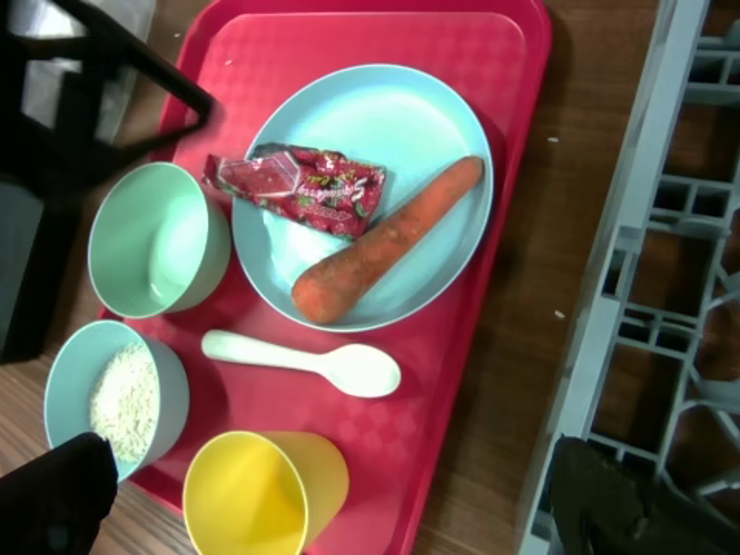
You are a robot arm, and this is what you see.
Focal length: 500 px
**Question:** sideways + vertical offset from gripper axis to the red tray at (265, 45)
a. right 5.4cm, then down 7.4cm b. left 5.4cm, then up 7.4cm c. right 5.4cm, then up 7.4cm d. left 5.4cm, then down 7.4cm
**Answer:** b. left 5.4cm, then up 7.4cm

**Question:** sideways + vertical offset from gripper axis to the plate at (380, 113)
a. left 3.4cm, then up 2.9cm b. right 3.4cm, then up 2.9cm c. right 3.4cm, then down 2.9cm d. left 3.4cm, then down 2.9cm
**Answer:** b. right 3.4cm, then up 2.9cm

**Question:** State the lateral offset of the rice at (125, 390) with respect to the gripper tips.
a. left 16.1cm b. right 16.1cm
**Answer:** a. left 16.1cm

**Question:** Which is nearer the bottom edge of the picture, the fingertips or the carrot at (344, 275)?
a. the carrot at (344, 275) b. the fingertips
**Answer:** b. the fingertips

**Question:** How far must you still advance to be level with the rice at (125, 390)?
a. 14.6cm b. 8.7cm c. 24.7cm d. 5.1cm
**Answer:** c. 24.7cm

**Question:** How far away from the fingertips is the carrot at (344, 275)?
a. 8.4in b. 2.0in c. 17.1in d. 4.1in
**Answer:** a. 8.4in

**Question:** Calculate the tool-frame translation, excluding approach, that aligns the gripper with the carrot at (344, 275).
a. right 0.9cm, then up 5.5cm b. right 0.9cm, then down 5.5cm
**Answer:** b. right 0.9cm, then down 5.5cm

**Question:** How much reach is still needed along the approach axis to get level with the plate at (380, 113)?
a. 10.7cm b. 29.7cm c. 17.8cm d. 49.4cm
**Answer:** b. 29.7cm

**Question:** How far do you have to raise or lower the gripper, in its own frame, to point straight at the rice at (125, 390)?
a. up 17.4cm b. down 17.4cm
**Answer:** b. down 17.4cm

